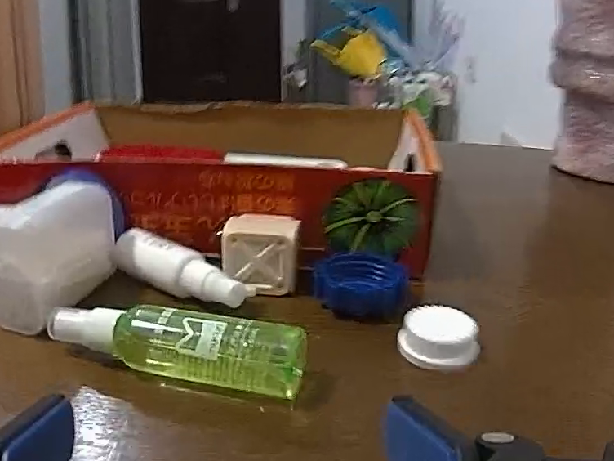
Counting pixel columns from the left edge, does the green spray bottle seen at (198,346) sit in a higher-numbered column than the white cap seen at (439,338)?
no
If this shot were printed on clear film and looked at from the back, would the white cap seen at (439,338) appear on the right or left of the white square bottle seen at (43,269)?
left
